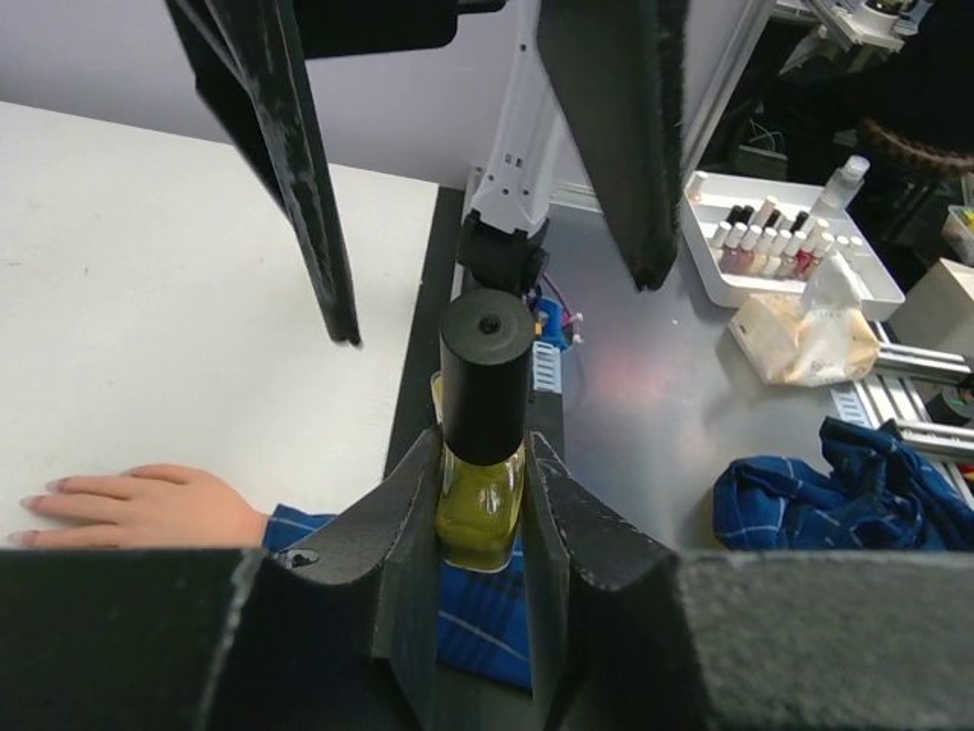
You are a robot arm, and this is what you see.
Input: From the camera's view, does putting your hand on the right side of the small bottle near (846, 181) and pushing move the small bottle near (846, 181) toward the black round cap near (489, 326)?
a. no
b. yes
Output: b
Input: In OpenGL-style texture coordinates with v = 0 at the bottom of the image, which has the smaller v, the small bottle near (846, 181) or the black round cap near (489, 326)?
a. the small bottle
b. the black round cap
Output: b
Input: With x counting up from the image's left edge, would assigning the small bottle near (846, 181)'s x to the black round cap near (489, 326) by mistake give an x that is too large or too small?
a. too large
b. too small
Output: a
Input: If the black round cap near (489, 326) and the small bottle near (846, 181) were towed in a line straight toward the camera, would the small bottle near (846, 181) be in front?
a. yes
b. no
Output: b
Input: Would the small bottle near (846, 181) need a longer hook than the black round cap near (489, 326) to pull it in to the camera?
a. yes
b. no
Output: a
